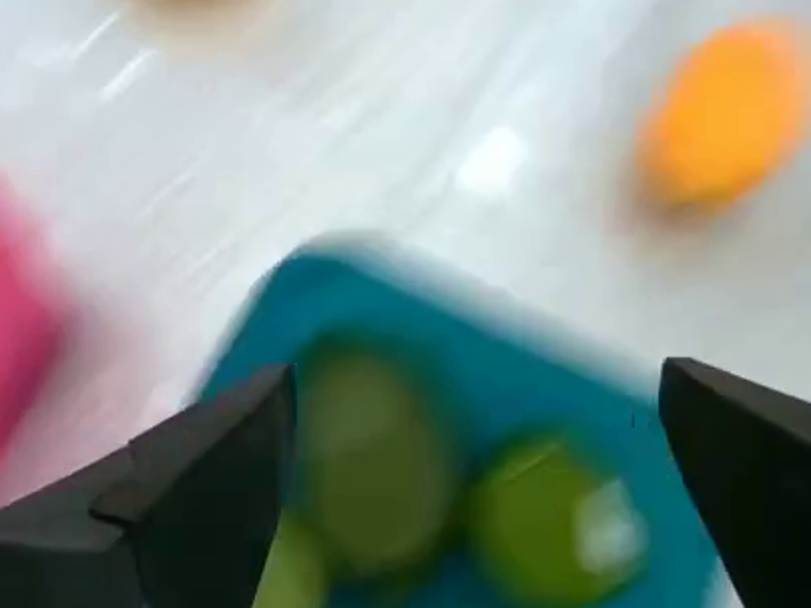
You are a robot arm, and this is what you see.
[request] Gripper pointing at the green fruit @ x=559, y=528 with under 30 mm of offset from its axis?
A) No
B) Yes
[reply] A)
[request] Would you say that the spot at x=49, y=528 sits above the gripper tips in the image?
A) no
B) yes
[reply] A)
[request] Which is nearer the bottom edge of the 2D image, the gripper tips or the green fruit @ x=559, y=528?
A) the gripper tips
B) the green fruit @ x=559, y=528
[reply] B)
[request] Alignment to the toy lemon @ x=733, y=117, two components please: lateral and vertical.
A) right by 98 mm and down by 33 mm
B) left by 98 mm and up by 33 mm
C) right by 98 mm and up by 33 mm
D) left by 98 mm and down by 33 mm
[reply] C)
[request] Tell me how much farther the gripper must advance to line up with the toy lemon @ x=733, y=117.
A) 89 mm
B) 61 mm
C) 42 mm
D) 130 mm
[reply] D)
